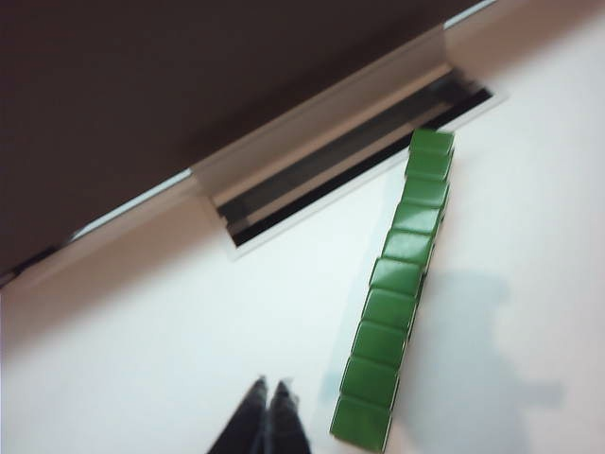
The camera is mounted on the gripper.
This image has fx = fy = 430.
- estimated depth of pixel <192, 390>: 43.8 cm
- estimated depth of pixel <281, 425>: 8.4 cm
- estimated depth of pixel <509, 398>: 37.1 cm
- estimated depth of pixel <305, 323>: 44.6 cm
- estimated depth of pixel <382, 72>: 55.3 cm
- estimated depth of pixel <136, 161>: 50.1 cm
